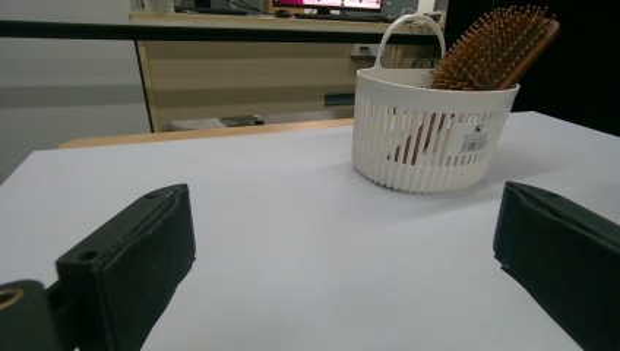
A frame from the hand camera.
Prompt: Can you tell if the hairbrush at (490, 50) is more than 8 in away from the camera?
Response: yes

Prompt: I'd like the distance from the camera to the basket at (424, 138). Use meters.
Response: 0.278 m

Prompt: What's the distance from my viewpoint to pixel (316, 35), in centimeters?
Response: 112.4 cm

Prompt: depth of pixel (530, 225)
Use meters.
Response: 0.079 m

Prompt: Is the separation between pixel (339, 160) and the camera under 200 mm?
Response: no

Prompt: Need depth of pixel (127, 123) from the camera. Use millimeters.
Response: 1274 mm

